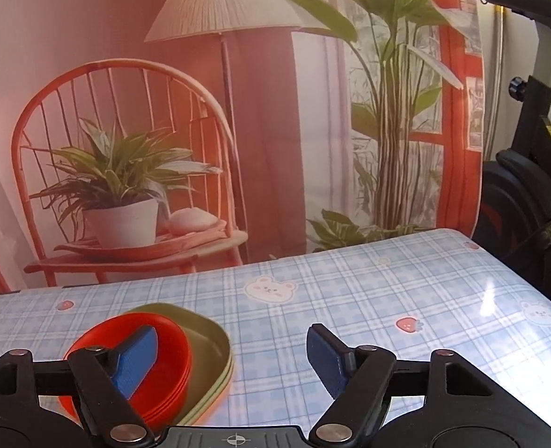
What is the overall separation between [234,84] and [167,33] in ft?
0.448

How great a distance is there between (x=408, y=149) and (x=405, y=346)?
16.22 inches

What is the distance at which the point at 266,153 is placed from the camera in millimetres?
597

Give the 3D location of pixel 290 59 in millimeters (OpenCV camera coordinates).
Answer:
(30, -265, 524)

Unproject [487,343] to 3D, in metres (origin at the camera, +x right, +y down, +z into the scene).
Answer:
(0.236, 0.123, 0.317)

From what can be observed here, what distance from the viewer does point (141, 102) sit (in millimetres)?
512

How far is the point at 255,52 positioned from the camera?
0.509 metres

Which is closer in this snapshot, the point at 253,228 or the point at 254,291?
the point at 254,291

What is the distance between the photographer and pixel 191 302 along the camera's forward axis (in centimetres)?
43.1

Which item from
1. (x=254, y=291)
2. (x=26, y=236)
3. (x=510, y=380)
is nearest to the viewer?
(x=510, y=380)

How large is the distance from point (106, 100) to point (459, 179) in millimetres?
677

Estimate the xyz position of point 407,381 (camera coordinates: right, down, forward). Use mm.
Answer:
(37, 41, 83)

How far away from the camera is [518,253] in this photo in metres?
0.640

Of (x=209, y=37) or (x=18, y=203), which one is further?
(x=18, y=203)

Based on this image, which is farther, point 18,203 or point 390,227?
point 390,227

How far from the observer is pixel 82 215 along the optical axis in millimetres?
576

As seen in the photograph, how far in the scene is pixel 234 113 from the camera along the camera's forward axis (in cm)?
55.1

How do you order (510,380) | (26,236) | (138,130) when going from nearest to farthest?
(510,380)
(138,130)
(26,236)

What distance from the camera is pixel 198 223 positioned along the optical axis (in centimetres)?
63.0

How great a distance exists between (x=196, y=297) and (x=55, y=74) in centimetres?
42.8

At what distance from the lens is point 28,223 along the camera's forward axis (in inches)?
22.21

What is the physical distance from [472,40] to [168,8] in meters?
0.556

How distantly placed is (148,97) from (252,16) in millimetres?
210
